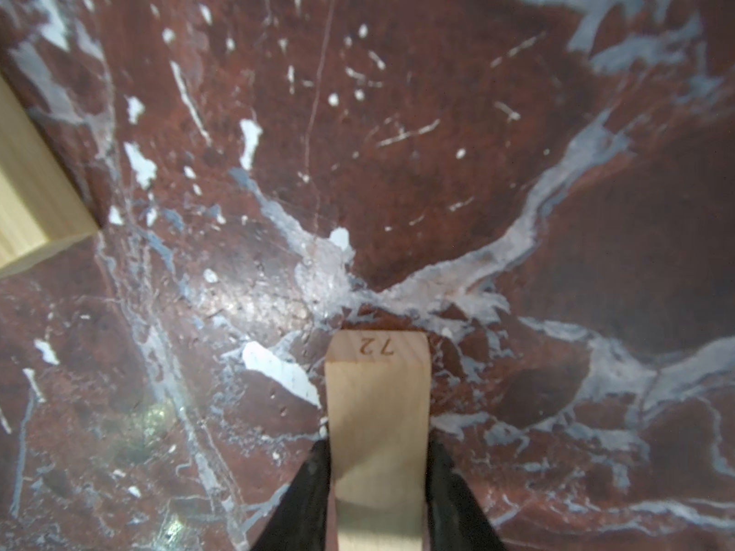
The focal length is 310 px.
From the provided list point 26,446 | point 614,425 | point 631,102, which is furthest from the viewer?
point 26,446

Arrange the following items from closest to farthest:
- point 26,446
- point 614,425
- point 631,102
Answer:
point 631,102
point 614,425
point 26,446

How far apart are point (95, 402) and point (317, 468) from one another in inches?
3.13

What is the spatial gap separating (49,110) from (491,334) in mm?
120

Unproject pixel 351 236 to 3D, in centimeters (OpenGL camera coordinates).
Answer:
(-0.4, 0.9, -7.8)

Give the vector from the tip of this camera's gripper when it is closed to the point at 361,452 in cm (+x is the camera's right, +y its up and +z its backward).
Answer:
(-0.2, 0.8, 1.4)

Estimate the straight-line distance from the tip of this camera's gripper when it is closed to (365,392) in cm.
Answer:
3.2

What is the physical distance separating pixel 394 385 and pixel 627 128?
2.87 inches

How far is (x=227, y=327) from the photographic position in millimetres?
89

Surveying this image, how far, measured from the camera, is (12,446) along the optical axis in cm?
11.3

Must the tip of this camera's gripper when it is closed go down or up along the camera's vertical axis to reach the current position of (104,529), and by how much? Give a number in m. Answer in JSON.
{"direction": "down", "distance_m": 0.042}

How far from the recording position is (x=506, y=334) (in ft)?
0.268

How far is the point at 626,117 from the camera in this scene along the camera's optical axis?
0.210ft

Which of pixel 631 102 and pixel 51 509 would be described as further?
pixel 51 509

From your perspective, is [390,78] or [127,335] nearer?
[390,78]

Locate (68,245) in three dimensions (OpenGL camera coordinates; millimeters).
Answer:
(-79, 7, -84)

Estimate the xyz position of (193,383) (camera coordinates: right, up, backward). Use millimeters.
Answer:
(-53, -31, -96)

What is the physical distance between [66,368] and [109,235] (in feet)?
0.158

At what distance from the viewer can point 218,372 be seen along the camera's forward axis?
0.309 feet

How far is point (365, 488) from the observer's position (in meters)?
0.083

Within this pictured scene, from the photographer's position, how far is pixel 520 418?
89mm

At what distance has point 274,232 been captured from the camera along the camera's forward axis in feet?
0.259

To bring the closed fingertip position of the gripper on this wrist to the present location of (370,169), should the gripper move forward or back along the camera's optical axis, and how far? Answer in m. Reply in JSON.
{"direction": "back", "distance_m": 0.022}

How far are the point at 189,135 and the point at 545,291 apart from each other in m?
0.093

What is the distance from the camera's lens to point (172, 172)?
0.252ft

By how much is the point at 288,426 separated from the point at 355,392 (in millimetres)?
37
